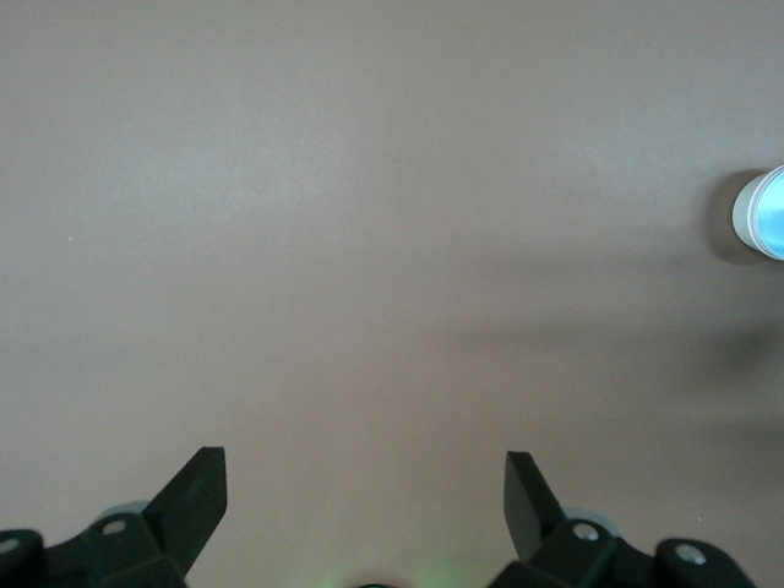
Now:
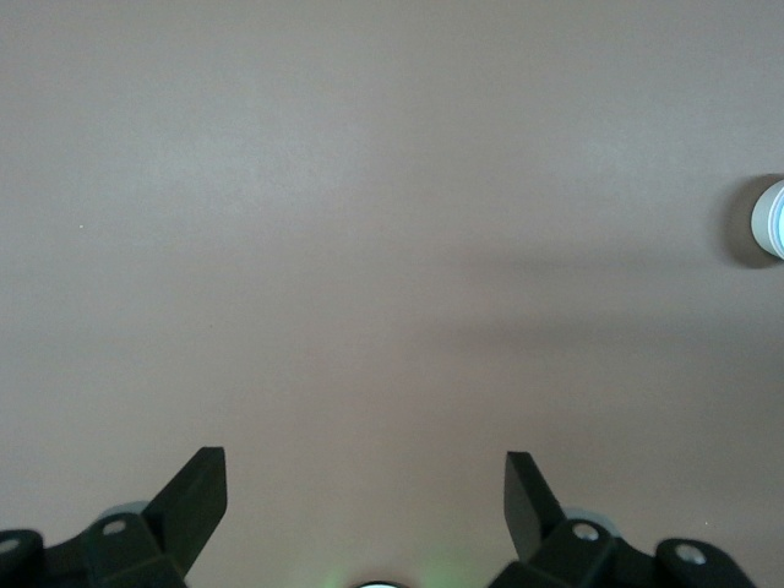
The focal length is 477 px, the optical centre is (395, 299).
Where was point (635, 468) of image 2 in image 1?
[626, 466]
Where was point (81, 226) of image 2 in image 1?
[70, 237]
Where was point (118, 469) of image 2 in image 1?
[111, 478]
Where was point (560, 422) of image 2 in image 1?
[549, 421]
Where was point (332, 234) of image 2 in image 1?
[317, 240]
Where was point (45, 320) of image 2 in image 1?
[37, 331]
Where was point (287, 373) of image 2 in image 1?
[276, 378]
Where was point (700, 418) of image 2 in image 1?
[689, 414]
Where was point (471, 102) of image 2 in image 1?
[450, 106]
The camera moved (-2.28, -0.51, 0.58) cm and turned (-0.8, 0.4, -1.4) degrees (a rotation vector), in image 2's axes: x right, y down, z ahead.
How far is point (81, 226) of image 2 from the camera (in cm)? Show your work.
In image 1: (70, 237)
Lens distortion: small
With the camera's turn undone = (70, 237) rotated by (0.8, -0.4, 1.4) degrees = (66, 222)
Parallax in x = 66 - 81 = -15 px
Pixels from centre = 66 - 395 = -329 px
Depth = (focal length · move right - pixels from centre · move ahead) / parallax = (477 · (-2.28) - (-329) · 0.58) / (-15) = (-1087.56 - (-190.82)) / (-15) = -896.74 / (-15) = 59.8 cm
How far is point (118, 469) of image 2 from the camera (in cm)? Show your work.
In image 1: (111, 478)
Lens distortion: small
With the camera's turn undone = (111, 478) rotated by (0.8, -0.4, 1.4) degrees = (104, 464)
Parallax in x = 104 - 118 = -14 px
Pixels from centre = 104 - 395 = -291 px
Depth = (focal length · move right - pixels from centre · move ahead) / parallax = (477 · (-2.28) - (-291) · 0.58) / (-14) = (-1087.56 - (-168.78)) / (-14) = -918.78 / (-14) = 65.6 cm
